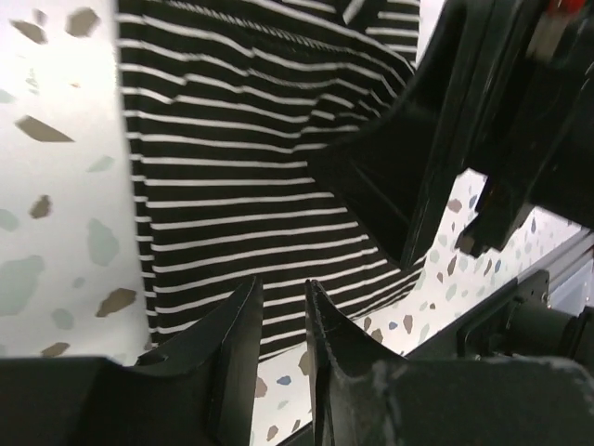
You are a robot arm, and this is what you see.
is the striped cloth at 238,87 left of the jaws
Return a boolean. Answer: true
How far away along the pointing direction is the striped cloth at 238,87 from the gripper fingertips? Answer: 9.3 cm
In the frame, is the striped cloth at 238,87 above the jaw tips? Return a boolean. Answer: true
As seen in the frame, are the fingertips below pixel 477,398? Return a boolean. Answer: false
